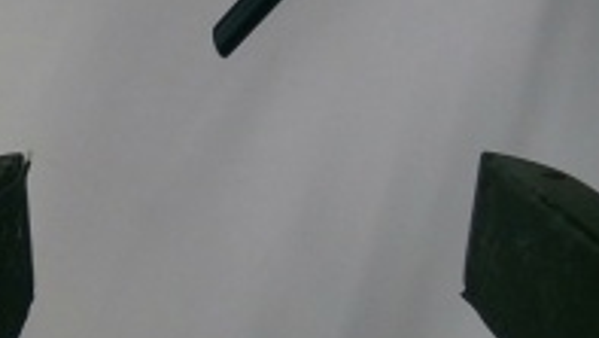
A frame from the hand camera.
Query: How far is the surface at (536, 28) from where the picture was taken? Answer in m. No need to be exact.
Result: Approx. 0.21 m
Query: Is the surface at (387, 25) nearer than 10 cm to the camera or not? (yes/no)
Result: No
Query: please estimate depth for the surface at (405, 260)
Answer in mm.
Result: Approx. 192 mm
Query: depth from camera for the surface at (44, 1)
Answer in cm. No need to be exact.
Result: Approx. 27 cm
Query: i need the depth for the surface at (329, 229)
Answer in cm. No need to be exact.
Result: Approx. 20 cm
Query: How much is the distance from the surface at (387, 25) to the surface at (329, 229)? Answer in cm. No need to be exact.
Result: Approx. 7 cm
